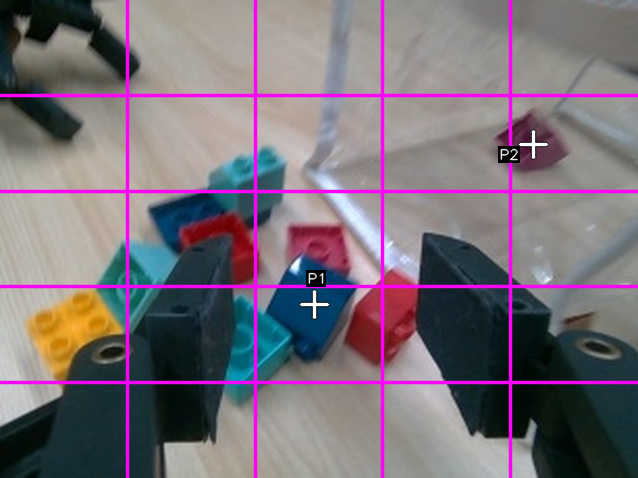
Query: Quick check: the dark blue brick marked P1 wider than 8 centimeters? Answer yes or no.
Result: No
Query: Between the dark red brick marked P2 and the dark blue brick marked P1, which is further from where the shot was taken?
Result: The dark red brick is deeper.
